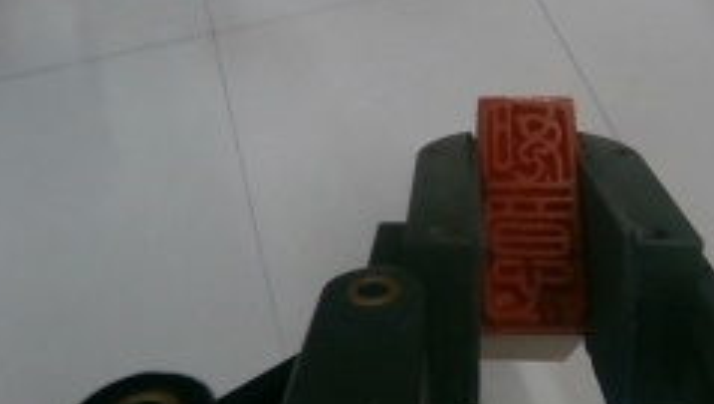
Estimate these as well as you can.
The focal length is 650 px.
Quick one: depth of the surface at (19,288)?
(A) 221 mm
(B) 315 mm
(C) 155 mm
C
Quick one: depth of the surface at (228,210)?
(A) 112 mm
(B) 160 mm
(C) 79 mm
B
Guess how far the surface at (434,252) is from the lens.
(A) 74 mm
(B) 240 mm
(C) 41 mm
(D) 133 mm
A
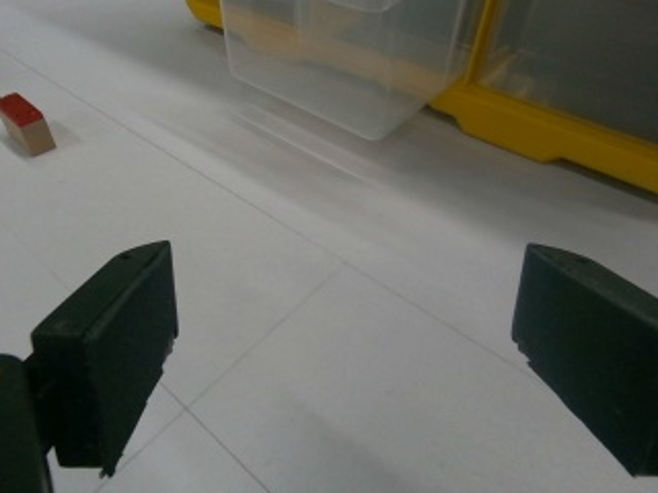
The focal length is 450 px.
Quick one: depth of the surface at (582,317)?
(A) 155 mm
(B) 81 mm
B
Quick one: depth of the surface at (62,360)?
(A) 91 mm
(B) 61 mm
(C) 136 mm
B
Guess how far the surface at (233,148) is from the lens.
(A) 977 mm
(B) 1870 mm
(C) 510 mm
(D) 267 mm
D
